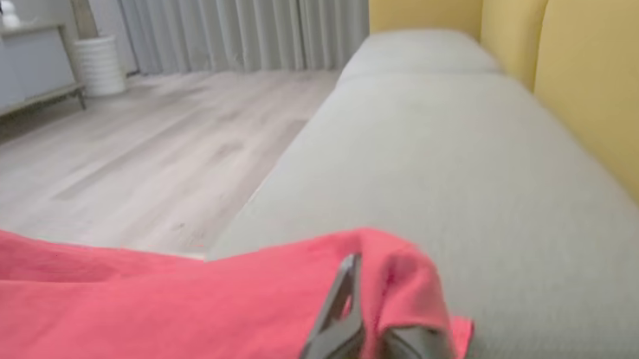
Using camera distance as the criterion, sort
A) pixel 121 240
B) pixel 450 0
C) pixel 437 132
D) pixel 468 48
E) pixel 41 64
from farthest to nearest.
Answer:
pixel 41 64
pixel 450 0
pixel 468 48
pixel 121 240
pixel 437 132

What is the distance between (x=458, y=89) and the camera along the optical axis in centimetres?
105.2

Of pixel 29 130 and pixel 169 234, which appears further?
pixel 29 130

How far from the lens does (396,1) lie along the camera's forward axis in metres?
2.41

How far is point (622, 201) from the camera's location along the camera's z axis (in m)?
0.51

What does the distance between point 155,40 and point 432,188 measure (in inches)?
146.67

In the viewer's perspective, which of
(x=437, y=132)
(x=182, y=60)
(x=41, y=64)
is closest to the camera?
(x=437, y=132)

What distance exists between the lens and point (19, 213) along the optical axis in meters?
1.51

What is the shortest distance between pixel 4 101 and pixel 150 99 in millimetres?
827

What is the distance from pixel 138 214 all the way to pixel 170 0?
2725 millimetres

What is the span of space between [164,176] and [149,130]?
696 mm

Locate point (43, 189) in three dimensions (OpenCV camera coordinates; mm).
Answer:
(-1014, 45, 1691)

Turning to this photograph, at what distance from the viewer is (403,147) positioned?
696 millimetres

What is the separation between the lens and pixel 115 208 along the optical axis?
1.47 meters

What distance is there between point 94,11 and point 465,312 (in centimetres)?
373.1

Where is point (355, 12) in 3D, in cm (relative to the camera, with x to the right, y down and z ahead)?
(27.8, -123.6, 333.2)

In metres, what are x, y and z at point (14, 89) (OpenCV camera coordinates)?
(-1.525, -0.443, 2.358)

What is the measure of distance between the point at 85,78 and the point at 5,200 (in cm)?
159.7

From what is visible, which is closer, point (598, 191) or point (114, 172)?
point (598, 191)

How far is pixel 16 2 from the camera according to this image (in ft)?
9.02

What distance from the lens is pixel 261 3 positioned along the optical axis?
346.9 cm

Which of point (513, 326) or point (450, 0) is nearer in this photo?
point (513, 326)

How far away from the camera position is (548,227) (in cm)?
44.4
